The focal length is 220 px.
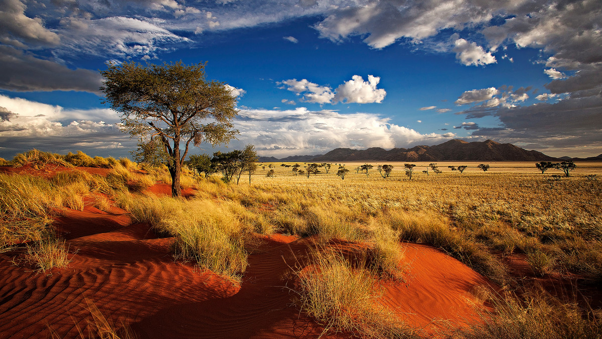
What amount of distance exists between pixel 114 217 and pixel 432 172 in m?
80.9

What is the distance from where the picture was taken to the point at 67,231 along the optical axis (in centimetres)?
670

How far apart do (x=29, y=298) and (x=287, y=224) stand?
766 centimetres

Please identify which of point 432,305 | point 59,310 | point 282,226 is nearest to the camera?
point 59,310

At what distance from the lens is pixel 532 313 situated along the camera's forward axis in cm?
272

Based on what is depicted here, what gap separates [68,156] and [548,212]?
40.3m

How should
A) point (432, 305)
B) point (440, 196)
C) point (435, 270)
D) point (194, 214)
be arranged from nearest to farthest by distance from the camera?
point (432, 305)
point (435, 270)
point (194, 214)
point (440, 196)

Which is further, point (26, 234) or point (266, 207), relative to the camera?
point (266, 207)

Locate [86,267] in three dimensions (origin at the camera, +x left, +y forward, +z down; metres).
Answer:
(4.22, 4.25, 1.92)

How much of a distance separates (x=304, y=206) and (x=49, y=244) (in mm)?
11746

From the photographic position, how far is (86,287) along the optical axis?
12.0ft

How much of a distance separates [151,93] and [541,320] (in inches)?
637

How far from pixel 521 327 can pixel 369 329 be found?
5.77ft

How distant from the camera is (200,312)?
3506 mm

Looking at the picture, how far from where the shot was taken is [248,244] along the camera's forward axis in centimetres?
715

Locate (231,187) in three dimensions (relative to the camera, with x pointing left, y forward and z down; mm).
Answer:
(6582, 20484, 1735)

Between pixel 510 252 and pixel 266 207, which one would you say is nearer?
pixel 510 252

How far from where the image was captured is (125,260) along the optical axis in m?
4.72

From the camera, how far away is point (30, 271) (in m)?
3.90

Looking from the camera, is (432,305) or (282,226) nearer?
(432,305)

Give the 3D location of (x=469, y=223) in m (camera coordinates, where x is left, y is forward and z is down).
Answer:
(-9.95, 12.78, 3.19)

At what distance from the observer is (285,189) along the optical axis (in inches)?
979

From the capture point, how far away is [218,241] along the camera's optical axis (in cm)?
525
